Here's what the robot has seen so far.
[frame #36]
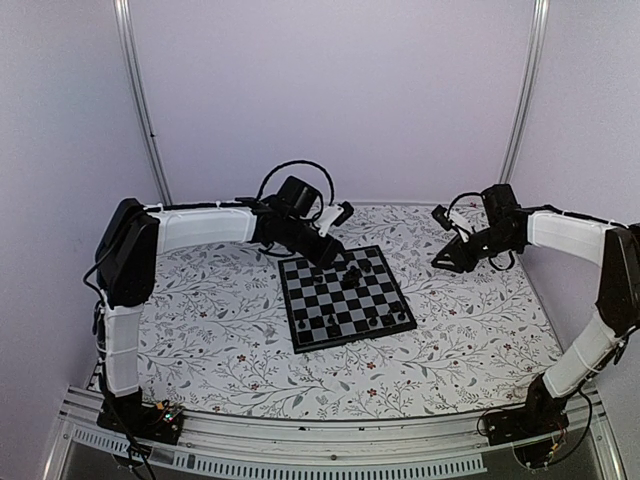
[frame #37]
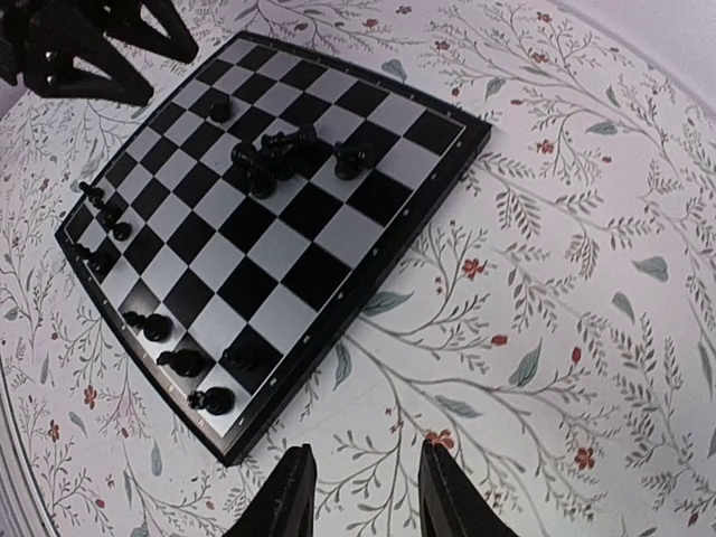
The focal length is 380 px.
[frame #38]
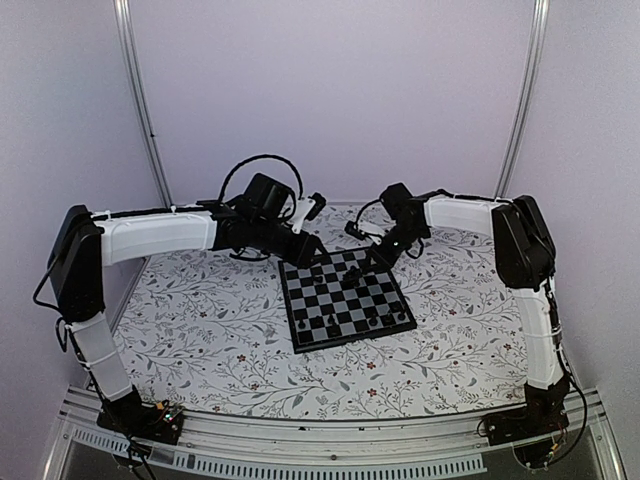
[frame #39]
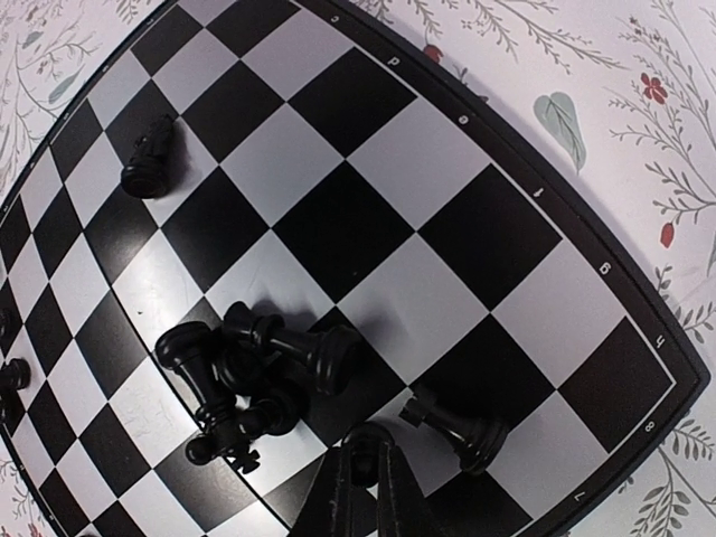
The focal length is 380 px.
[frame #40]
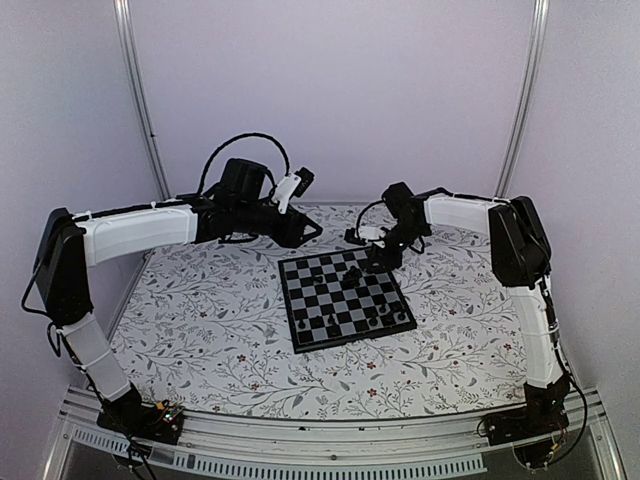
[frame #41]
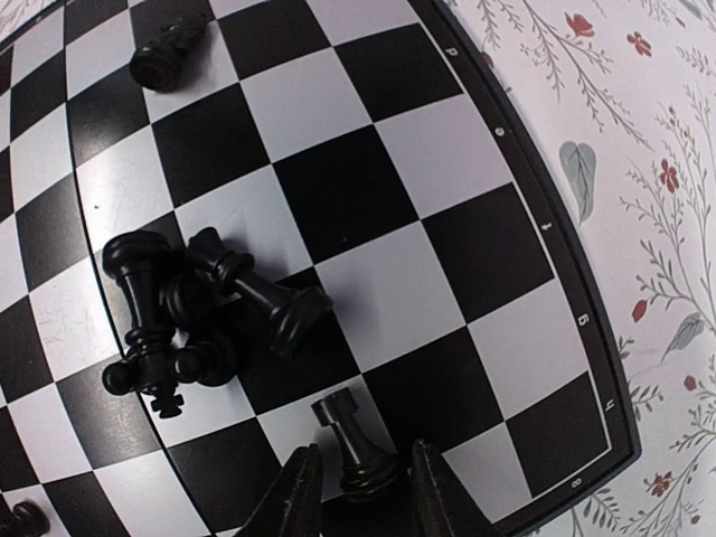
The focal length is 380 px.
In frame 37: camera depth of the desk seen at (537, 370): 0.202 metres
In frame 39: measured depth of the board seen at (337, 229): 0.113 metres
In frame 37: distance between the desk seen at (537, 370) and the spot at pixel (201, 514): 0.232 metres
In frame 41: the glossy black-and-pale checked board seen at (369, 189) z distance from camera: 0.104 metres
